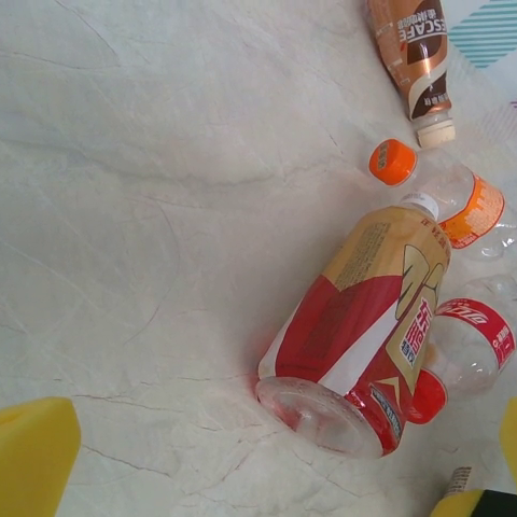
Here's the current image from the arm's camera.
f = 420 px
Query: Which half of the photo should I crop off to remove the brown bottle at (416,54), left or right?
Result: right
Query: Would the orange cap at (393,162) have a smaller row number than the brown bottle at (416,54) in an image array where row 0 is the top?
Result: no
